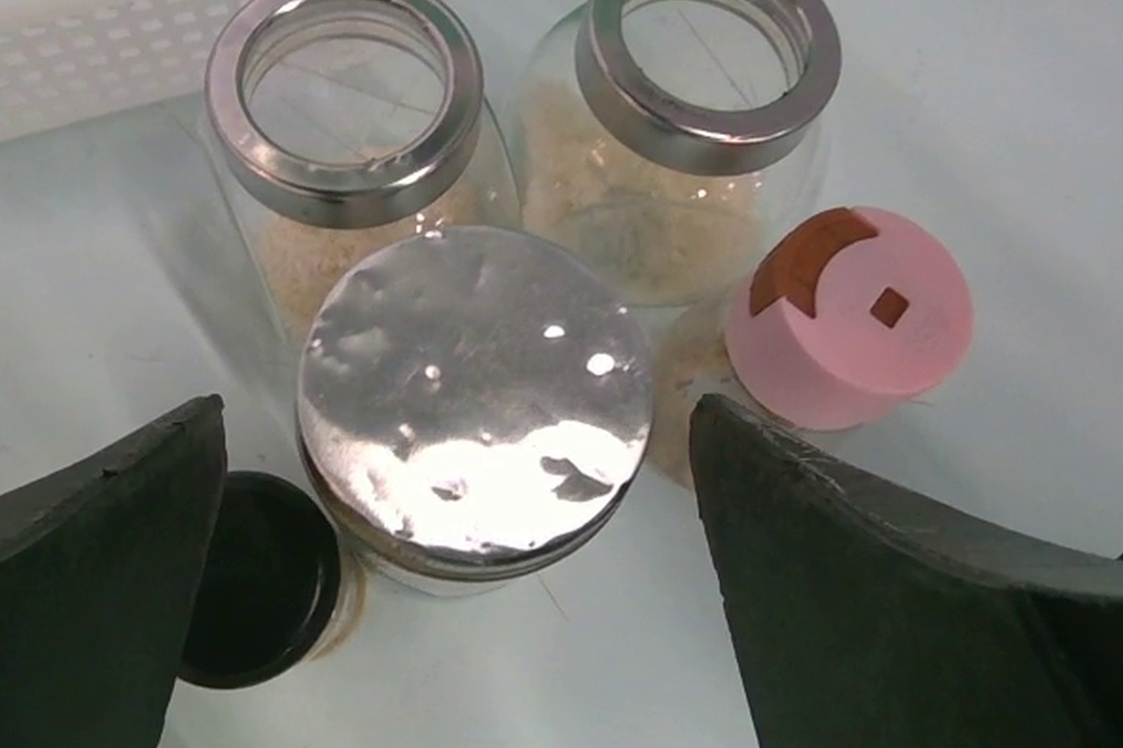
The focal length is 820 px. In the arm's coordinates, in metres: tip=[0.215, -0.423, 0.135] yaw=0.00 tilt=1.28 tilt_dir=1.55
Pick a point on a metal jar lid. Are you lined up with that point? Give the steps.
Metal jar lid: pixel (474, 368)
Where the gripper would land if lowered straight down: (457, 421)
Offset right in the picture ≈ 0.001 m
Offset up in the picture ≈ 0.002 m
Picture right, in the arm's axes = (cos(yaw), sin(yaw)) = (cos(0.00), sin(0.00)) = (1.000, 0.000)
Picture up, in the arm's axes = (-sin(yaw), cos(yaw)) = (0.000, 1.000)
Move = offset right × picture right + offset up × picture up = 0.001 × (1.000, 0.000) + 0.002 × (0.000, 1.000) = (0.001, 0.002) m
Goal = tip + move = (0.215, -0.423) + (0.001, 0.002) = (0.216, -0.421) m
Length of the move = √(0.001² + 0.002²) = 0.002 m
Lined up (within 0.02 m)? 0.002 < 0.02, so yes
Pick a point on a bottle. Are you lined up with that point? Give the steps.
Bottle: pixel (836, 334)
Where the gripper would land if lowered straight down: (457, 421)
Offset right in the picture ≈ 0.086 m
Offset up in the picture ≈ 0.027 m
Picture right, in the arm's axes = (cos(yaw), sin(yaw)) = (cos(0.00), sin(0.00)) = (1.000, 0.000)
Picture up, in the arm's axes = (-sin(yaw), cos(yaw)) = (0.000, 1.000)
Move = offset right × picture right + offset up × picture up = 0.086 × (1.000, 0.000) + 0.027 × (0.000, 1.000) = (0.086, 0.027) m
Goal = tip + move = (0.215, -0.423) + (0.086, 0.027) = (0.301, -0.396) m
Length of the move = √(0.086² + 0.027²) = 0.090 m
Lined up (within 0.02 m)? 0.090 ≥ 0.02, so no
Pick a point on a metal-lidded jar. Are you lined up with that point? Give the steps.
Metal-lidded jar: pixel (351, 131)
Where the gripper would land if lowered straight down: (457, 421)
Offset right in the picture ≈ -0.024 m
Offset up in the picture ≈ 0.079 m
Picture right, in the arm's axes = (cos(yaw), sin(yaw)) = (cos(0.00), sin(0.00)) = (1.000, 0.000)
Picture up, in the arm's axes = (-sin(yaw), cos(yaw)) = (0.000, 1.000)
Move = offset right × picture right + offset up × picture up = -0.024 × (1.000, 0.000) + 0.079 × (0.000, 1.000) = (-0.024, 0.079) m
Goal = tip + move = (0.215, -0.423) + (-0.024, 0.079) = (0.191, -0.344) m
Length of the move = √((-0.024)² + 0.079²) = 0.083 m
Lined up (within 0.02 m)? 0.083 ≥ 0.02, so no
